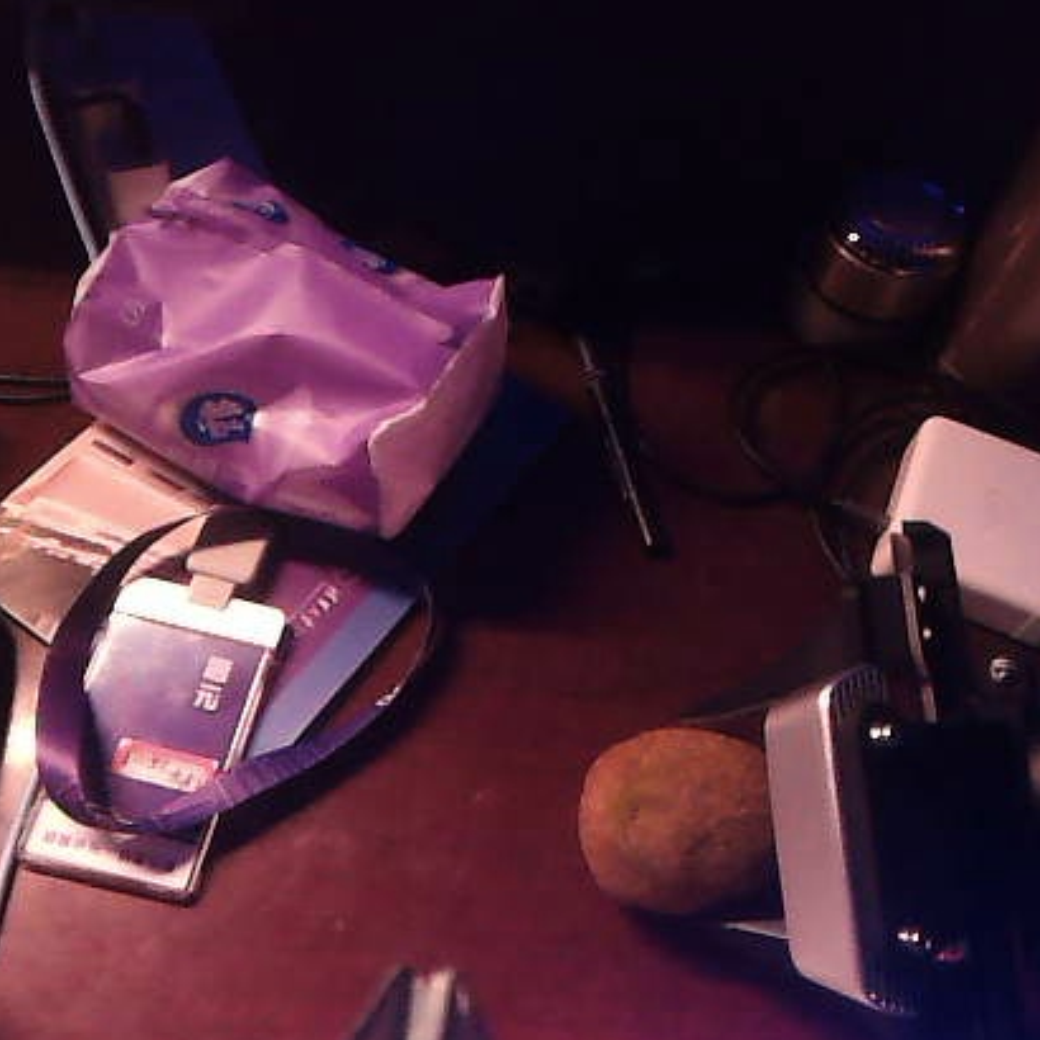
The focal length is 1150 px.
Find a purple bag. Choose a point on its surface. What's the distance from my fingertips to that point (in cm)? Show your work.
Where the fingertips would meet: at (426, 989), depth ≈ 9.5 cm
Purple bag: at (318, 379), depth ≈ 39.8 cm
Forward = object depth − fingertip depth = 39.8 − 9.5 = 30.3 cm
Right of the fingertips ≈ -6.7 cm
Down from the fingertips ≈ -8.9 cm
Total distance = √(forward² + right² + down²) = √(30.3² + (-6.7)² + (-8.9)²) = 32.3 cm
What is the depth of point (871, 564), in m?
0.480
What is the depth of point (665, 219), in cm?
57.0
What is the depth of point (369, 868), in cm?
39.7
